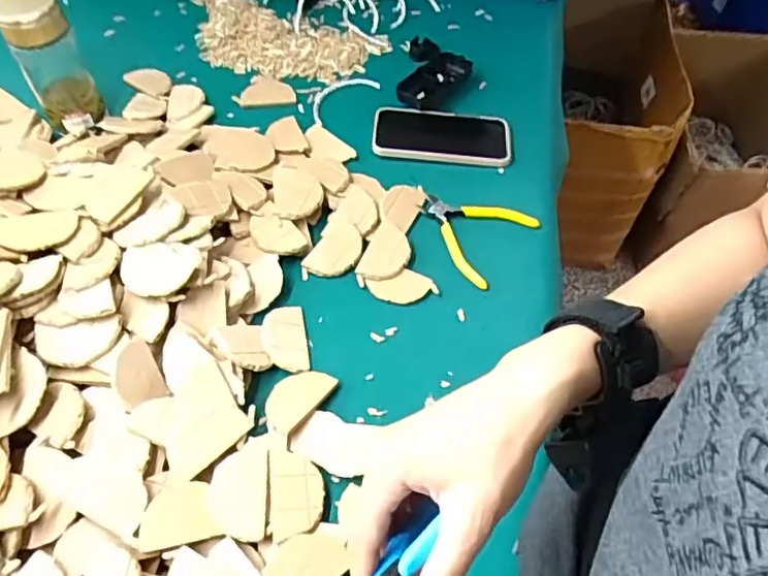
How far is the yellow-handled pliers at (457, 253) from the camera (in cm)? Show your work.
Edges: (426, 194), (540, 226)
True span parallel to the image plane ≈ 12.9 cm
Span in the image = √((540 - 426)² + (226 - 194)²) = 118 px
Focal length ≈ 590 px
Depth = focal length · true span / span in the image = 590 · 12.9 / 118 = 64.5 cm
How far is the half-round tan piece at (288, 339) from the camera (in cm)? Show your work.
Edges: (291, 306), (291, 372)
True span parallel to the image plane ≈ 6.3 cm
Span in the image = 372 - 306 = 66 px
Depth = focal length · true span / span in the image = 590 · 6.3 / 66 = 56.3 cm
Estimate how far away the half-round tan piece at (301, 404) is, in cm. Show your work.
Edges: (268, 429), (325, 373)
True span parallel to the image plane ≈ 7.1 cm
Span in the image = √((325 - 268)² + (429 - 373)²) = 80 px
Depth = focal length · true span / span in the image = 590 · 7.1 / 80 = 52.4 cm
